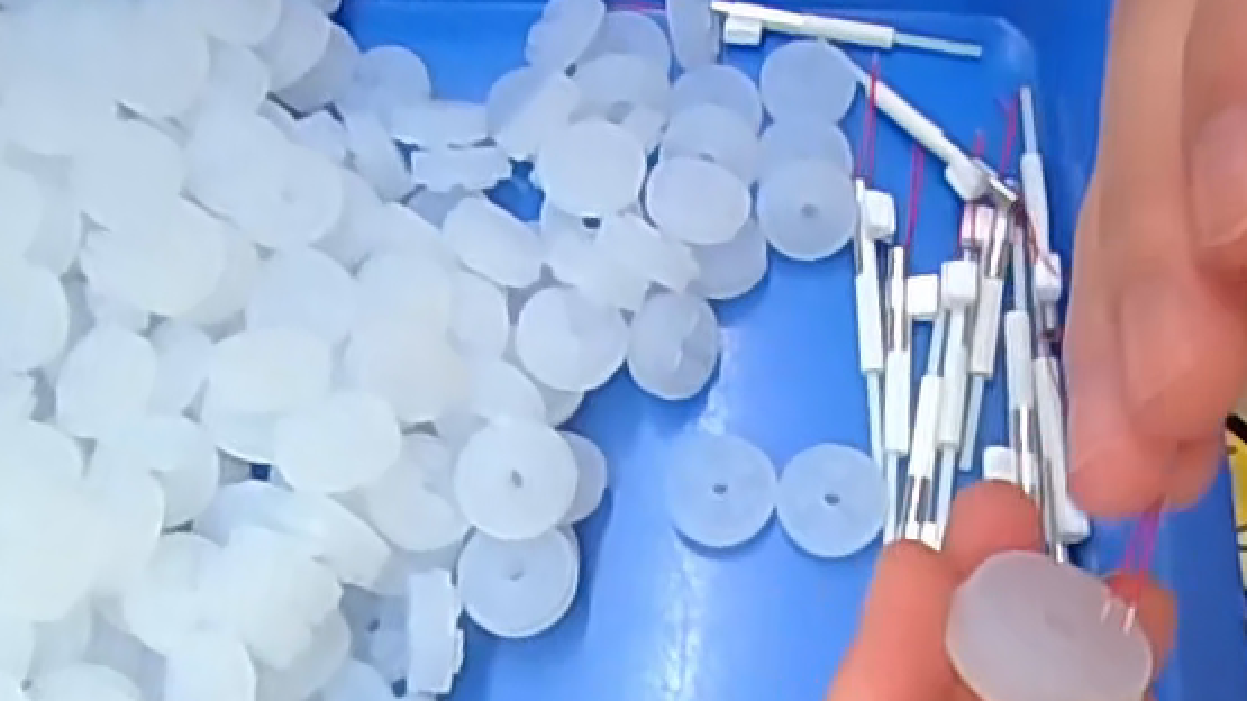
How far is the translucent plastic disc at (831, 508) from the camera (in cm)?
25.9
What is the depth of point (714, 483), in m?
0.259
